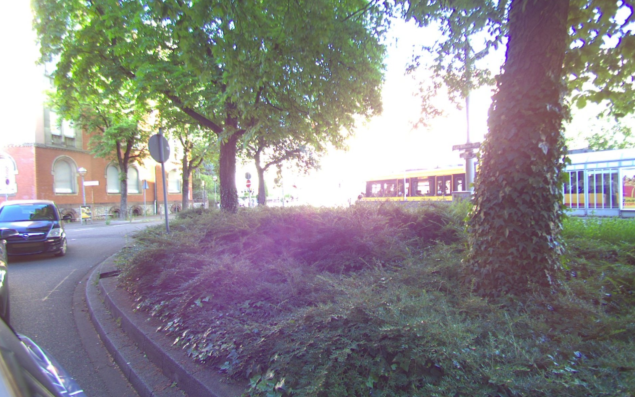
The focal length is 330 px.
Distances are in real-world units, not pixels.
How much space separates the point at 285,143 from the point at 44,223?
13604 mm

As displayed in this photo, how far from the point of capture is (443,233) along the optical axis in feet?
19.7

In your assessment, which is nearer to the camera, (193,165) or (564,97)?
(564,97)

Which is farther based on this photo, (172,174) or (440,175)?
(172,174)

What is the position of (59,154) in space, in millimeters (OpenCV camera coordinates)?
(-18333, -3018, 23586)

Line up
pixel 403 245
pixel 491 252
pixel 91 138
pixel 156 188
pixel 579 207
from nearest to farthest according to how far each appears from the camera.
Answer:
pixel 579 207
pixel 491 252
pixel 403 245
pixel 91 138
pixel 156 188

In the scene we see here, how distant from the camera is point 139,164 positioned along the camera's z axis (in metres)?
27.0

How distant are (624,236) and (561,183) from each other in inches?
123

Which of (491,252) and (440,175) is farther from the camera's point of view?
(440,175)

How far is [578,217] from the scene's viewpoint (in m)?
3.07

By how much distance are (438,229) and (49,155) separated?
88.0 feet

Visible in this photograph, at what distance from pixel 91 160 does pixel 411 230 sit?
93.4 ft

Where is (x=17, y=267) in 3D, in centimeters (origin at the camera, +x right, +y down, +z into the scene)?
(-716, 161, 792)

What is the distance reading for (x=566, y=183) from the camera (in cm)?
309

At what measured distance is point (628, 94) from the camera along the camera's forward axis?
10.2ft

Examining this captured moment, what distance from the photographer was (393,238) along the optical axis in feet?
17.3

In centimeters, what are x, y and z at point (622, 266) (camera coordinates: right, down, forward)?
(358, 77, 396)

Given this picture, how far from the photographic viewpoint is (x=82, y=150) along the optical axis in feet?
83.5

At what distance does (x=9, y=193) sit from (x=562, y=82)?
26339mm

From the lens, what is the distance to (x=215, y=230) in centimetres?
557

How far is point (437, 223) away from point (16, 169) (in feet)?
88.0

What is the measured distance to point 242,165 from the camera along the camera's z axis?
2245cm

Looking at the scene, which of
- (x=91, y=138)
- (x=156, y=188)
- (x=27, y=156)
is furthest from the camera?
(x=156, y=188)
